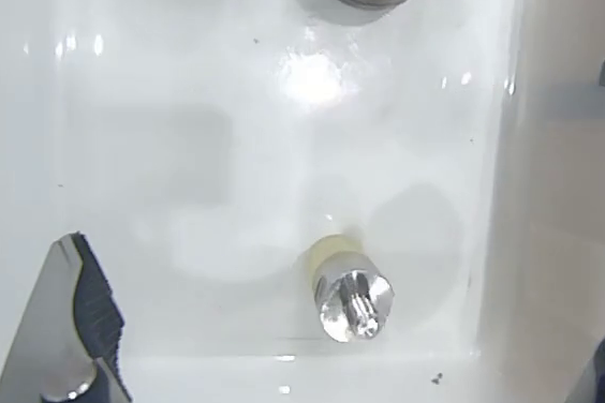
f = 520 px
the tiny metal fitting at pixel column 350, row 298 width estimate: 25 mm
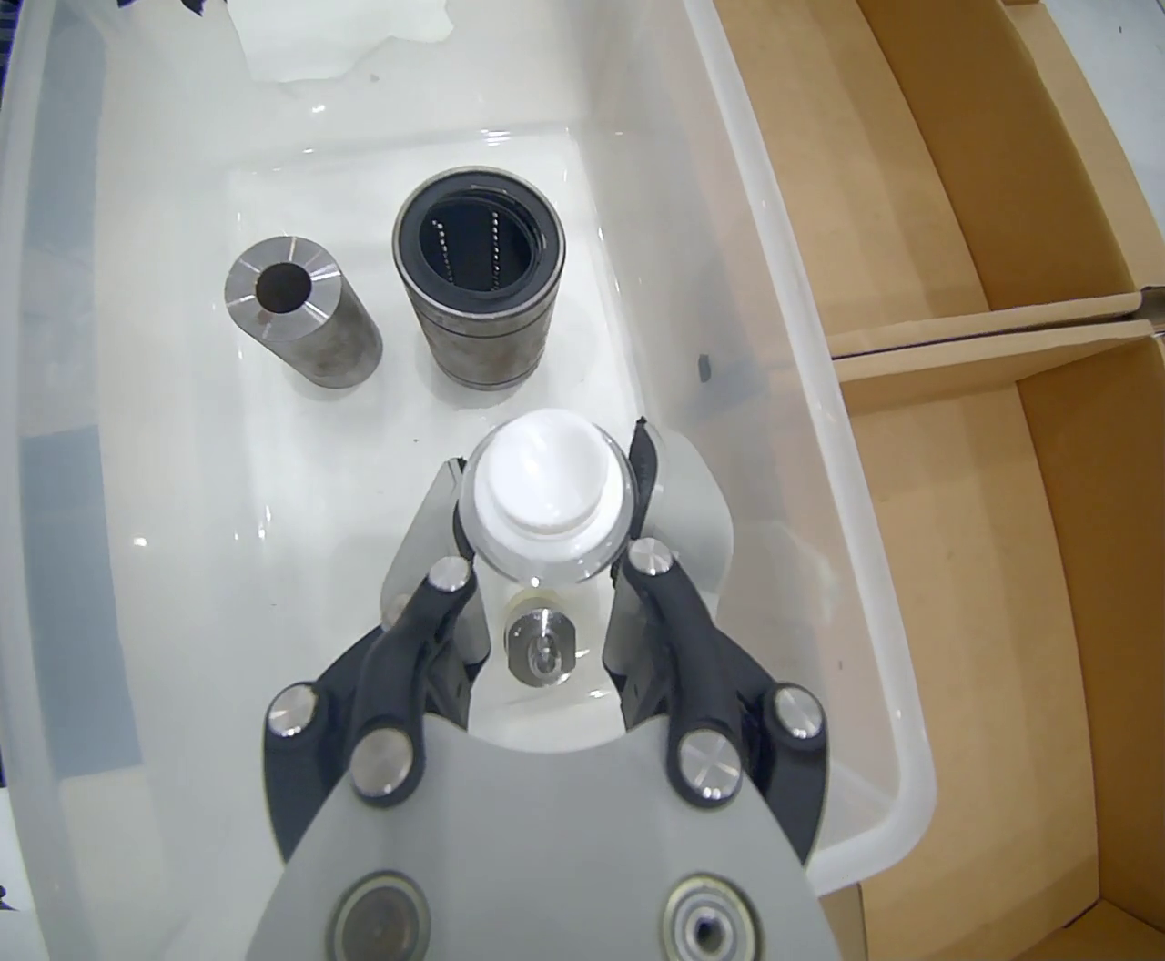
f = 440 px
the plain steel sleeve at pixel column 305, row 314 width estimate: 36 mm
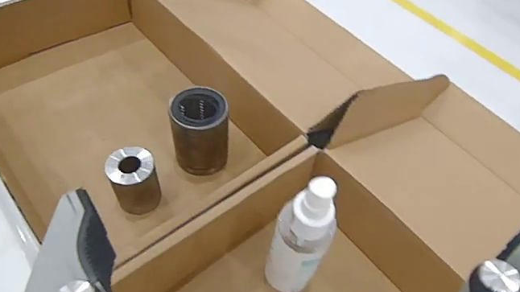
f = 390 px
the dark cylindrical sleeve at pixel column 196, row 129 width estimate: 48 mm
